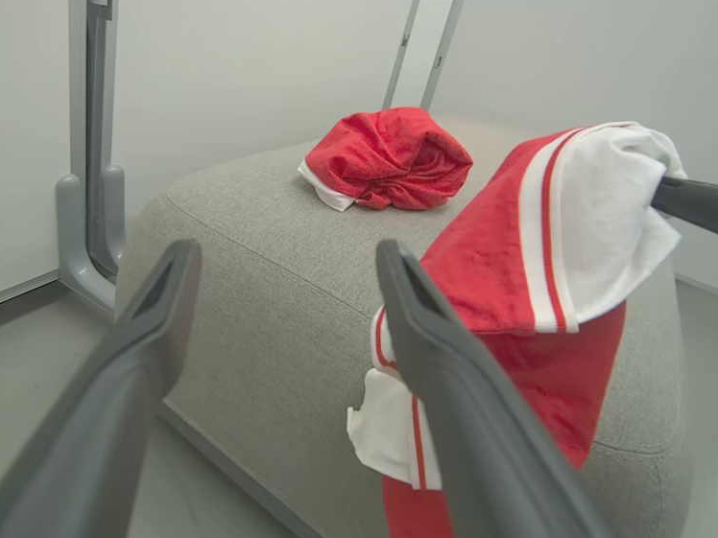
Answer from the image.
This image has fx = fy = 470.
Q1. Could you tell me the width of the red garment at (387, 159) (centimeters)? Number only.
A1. 13.3

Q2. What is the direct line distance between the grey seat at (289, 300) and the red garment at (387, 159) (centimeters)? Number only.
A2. 17.8

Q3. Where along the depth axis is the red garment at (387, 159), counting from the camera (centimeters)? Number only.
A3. 47.5

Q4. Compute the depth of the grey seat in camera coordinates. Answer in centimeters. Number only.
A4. 40.1

